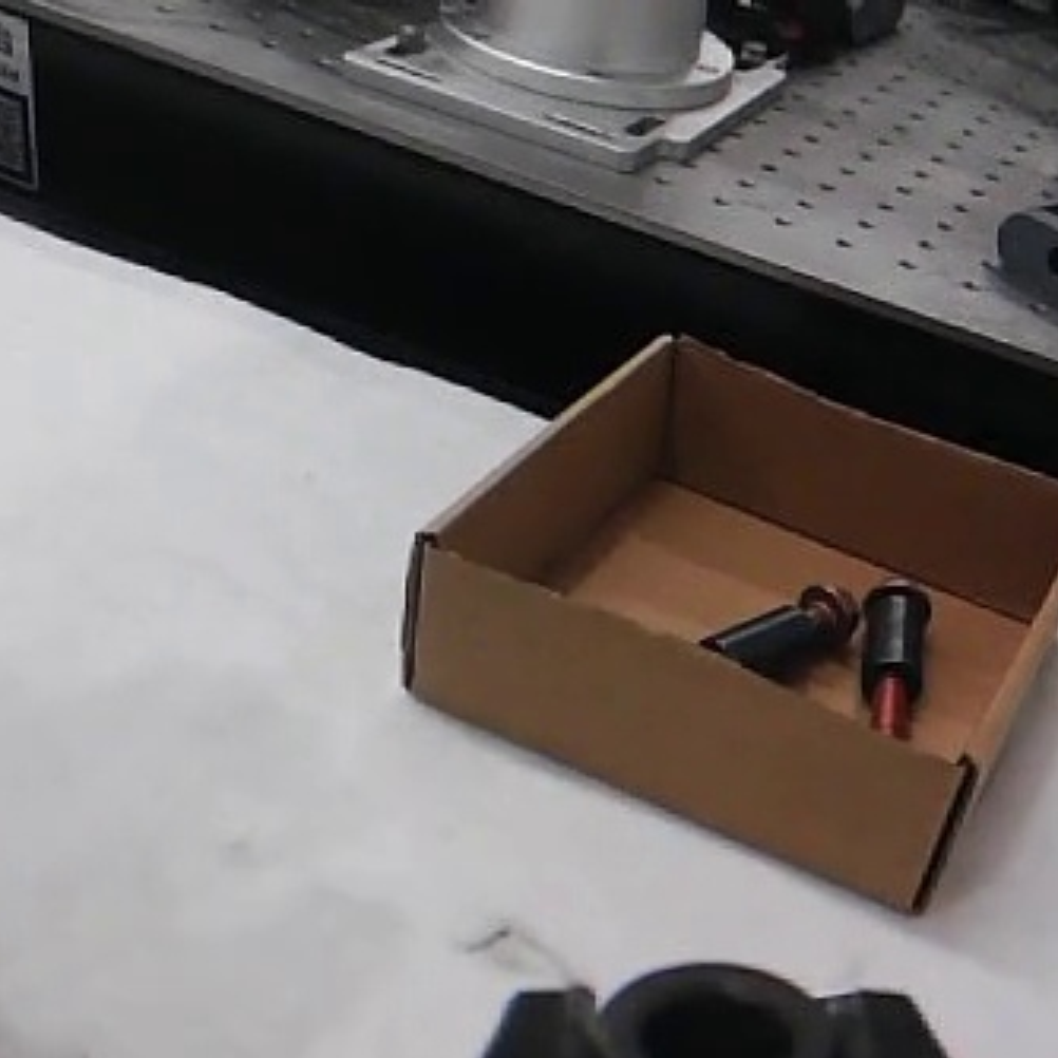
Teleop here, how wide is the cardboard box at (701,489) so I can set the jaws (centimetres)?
15.2 cm

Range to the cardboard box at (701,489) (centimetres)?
52.3 cm

